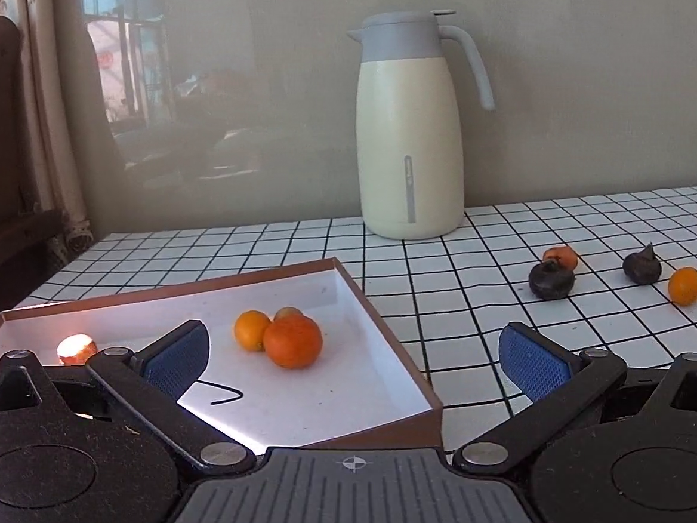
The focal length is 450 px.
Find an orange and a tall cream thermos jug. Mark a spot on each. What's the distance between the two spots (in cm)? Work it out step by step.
Orange: at (293, 340), depth ≈ 30.4 cm
Tall cream thermos jug: at (406, 108), depth ≈ 49.6 cm
Difference across the image ≈ 23.4 cm
Depth difference = 49.6 - 30.4 = 19.2 cm
Distance = √(difference across the image² + depth difference²) = √(23.4² + 19.2²) = 30.3 cm
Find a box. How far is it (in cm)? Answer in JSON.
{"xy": [363, 396], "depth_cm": 28.2}
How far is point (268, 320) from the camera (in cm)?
34.2
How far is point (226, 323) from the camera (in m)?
0.380
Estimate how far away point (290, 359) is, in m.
0.303
